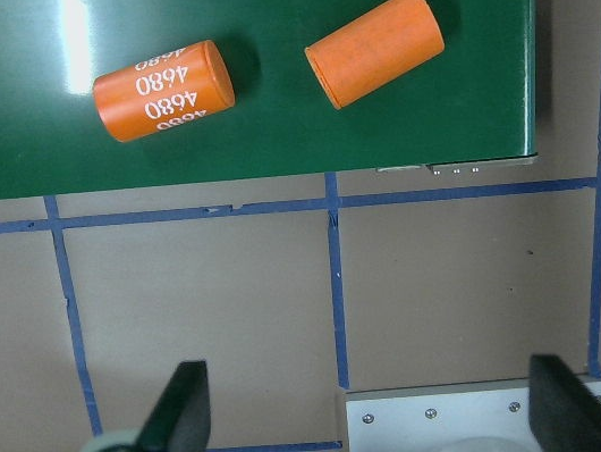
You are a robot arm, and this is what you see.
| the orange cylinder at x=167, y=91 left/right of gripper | left |
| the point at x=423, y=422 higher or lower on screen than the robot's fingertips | lower |
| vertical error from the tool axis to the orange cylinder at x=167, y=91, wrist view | up by 9.4 cm |
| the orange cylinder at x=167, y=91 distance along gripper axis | 19.4 cm |
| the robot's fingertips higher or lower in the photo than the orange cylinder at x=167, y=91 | lower |
